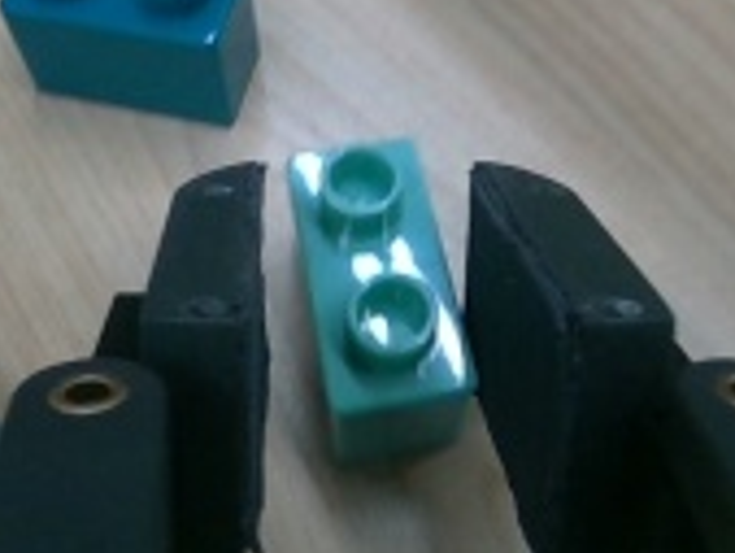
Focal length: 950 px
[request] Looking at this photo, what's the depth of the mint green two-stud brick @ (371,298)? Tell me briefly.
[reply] The camera is separated from the mint green two-stud brick @ (371,298) by 87 mm.
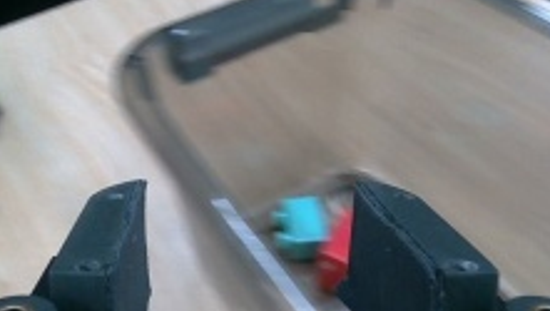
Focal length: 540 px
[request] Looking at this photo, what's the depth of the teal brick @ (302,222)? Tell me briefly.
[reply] The camera is separated from the teal brick @ (302,222) by 293 mm.
